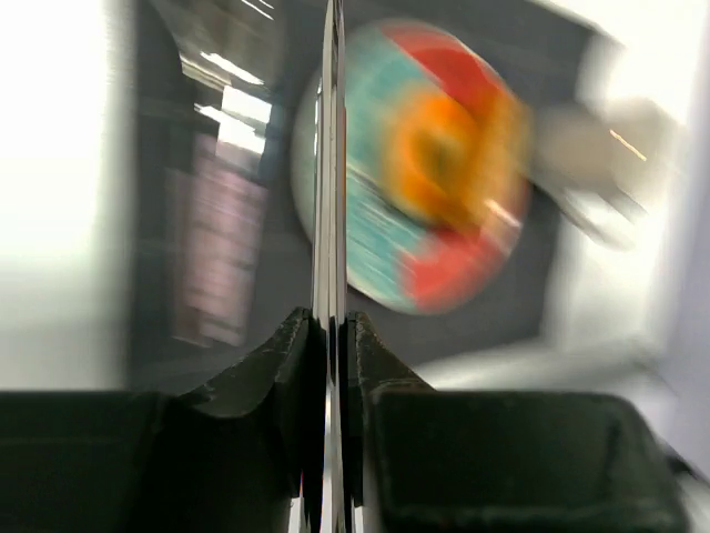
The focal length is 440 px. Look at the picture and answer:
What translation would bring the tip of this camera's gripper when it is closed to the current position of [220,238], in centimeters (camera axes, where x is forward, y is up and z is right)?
(14.9, 3.9, -8.1)

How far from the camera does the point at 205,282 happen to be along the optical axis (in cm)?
29.8

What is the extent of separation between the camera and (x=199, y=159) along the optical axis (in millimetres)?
281

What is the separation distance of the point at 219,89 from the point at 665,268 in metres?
0.703

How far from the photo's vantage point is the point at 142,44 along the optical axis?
0.830ft

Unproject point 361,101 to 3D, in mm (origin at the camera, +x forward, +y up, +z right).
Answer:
(323, 126, 11)

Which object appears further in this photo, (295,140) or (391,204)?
(391,204)

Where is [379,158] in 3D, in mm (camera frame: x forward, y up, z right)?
(338, 87, 26)

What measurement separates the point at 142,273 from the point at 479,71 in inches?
12.10

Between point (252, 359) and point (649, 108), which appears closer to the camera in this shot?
point (252, 359)

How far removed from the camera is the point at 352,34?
1.051ft

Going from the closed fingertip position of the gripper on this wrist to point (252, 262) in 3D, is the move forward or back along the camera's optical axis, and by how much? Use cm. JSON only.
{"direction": "forward", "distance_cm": 16.8}

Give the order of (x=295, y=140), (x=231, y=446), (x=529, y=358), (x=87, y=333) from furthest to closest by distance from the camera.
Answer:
(x=529, y=358) > (x=295, y=140) > (x=87, y=333) > (x=231, y=446)

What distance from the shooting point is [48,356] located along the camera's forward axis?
0.870 ft

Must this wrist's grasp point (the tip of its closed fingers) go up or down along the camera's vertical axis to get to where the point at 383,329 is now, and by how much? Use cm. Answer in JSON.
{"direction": "down", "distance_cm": 3.6}

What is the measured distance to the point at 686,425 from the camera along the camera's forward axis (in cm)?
71.3

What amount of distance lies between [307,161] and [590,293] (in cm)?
44.0

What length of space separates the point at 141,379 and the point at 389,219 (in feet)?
0.729

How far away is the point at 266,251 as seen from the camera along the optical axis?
0.322 m

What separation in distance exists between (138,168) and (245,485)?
0.826 feet

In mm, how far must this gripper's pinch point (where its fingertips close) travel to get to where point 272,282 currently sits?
187

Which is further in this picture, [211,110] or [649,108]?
[649,108]

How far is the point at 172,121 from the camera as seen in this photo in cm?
26.9

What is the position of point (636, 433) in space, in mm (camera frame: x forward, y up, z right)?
(32, -12, 22)

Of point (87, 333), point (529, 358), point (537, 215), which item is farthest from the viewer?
point (529, 358)

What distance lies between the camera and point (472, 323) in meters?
0.455

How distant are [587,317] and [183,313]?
1.691 feet
